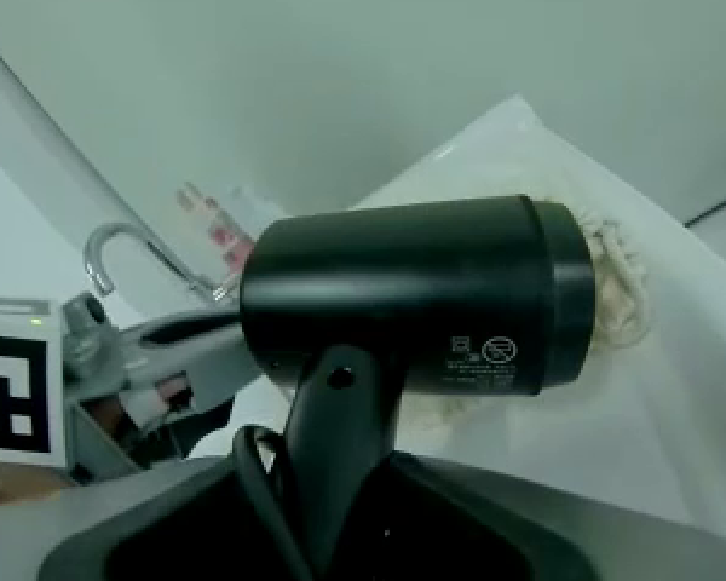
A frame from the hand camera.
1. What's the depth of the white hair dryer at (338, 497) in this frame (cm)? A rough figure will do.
I can't tell, because I don't see any white hair dryer.
